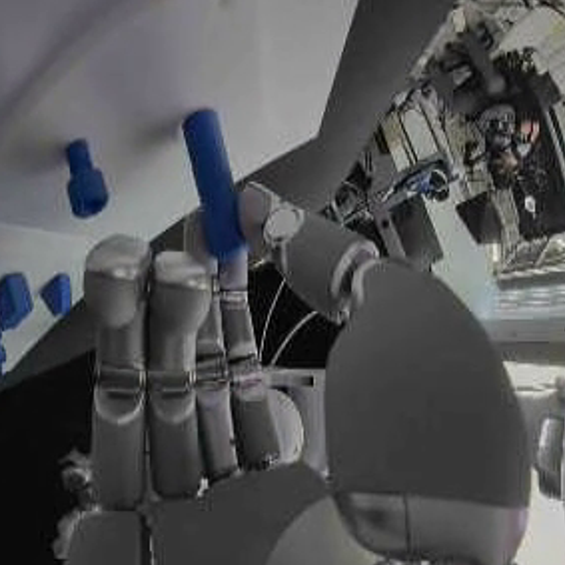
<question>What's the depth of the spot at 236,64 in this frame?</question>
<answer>0.098 m</answer>
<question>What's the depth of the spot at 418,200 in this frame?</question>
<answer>1.212 m</answer>
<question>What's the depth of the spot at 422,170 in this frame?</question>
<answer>1.122 m</answer>
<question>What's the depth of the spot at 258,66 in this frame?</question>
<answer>0.106 m</answer>
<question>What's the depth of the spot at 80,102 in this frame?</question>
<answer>0.066 m</answer>
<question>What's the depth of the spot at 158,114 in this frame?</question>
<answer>0.097 m</answer>
